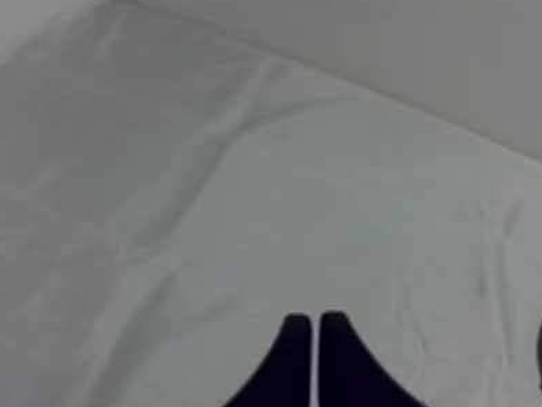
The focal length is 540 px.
How far away does the point at (359, 79) sit from the point where this was shot, in centimetres? Reply in plain English.
Answer:
Looking through the camera, the point at (359, 79) is about 60.1 cm away.
Depth-wise, which is further back, the point at (186, 231) or the point at (386, 160)? Reply in plain English.
Answer:
Between the point at (386, 160) and the point at (186, 231), the one that lies farther from the camera is the point at (386, 160).
Let me know the depth of the point at (517, 197). (in centimetres) Reply in plain English.
Answer:
From where the picture was taken, the point at (517, 197) is about 51.2 cm away.
So how far away from us is the point at (418, 244) in this picture, in centimetres? Reply in plain English.
Answer:
Relative to the camera, the point at (418, 244) sits at a depth of 42.5 cm.
Tell me the distance between the point at (359, 79) and the point at (418, 244). (in centimetres) Reply in plain English.
Answer:
A straight line from the point at (359, 79) to the point at (418, 244) would be 25.0 cm long.
Calculate the distance from the point at (517, 197) to the point at (430, 337). (in centimetres) Reply in plain English.
Answer:
The point at (517, 197) and the point at (430, 337) are 23.4 cm apart.
What depth would a depth sensor at the camera report for the point at (430, 337), in centimetres? Reply in plain English.
Answer:
The depth of the point at (430, 337) is 35.6 cm.
Length of the straight line joining the point at (186, 231) and the point at (399, 258), in centimetres? Reply in plain English.
Answer:
The estimated distance from the point at (399, 258) to the point at (186, 231) is 16.4 cm.
